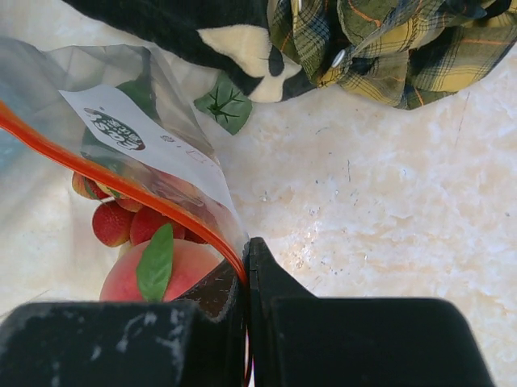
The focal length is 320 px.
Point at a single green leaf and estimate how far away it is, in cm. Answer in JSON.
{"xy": [220, 103], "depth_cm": 34.2}
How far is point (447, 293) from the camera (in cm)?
37.8
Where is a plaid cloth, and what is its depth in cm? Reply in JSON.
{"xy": [404, 40], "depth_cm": 24.7}
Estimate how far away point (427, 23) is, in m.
0.243
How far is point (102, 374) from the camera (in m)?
0.029
